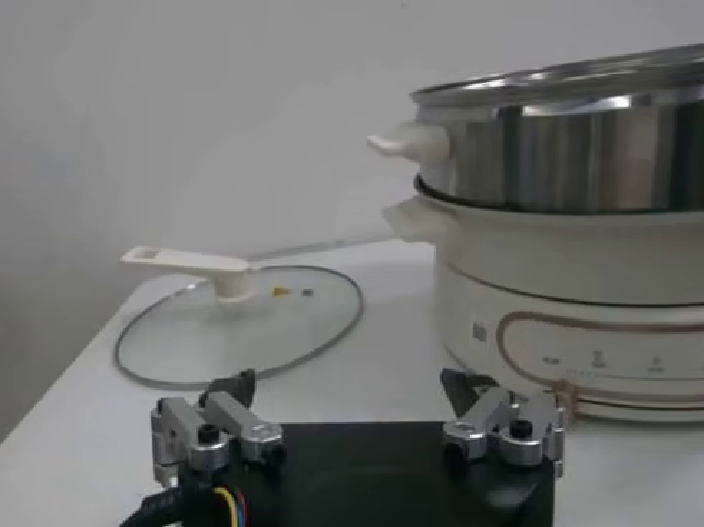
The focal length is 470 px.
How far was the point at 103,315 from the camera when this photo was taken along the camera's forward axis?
2.562 feet

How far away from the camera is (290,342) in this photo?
47.8 centimetres

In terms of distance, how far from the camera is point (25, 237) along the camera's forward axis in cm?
72.6

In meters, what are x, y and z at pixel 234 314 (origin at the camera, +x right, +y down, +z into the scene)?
(-0.140, 0.060, 0.552)

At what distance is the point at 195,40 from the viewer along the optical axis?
647 millimetres

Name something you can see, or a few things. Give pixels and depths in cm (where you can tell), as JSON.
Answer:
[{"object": "shiny steamer", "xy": [608, 143], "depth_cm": 26.0}, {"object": "glass lid", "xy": [244, 322]}]

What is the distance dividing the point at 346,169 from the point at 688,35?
508 mm

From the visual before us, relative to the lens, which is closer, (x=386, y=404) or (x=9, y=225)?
(x=386, y=404)

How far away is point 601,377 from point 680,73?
17.3 cm

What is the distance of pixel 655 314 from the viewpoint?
28.0 centimetres

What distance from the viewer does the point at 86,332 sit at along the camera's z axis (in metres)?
0.791

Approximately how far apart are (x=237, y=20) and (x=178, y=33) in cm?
8.4

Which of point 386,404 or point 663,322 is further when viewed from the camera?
point 386,404

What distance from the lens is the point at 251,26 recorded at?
2.116 ft

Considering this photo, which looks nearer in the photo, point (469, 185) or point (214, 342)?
point (469, 185)

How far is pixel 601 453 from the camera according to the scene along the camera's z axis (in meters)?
0.303

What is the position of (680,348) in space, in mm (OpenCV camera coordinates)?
(188, 49, 281)

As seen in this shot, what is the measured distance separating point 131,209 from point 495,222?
60.5 cm
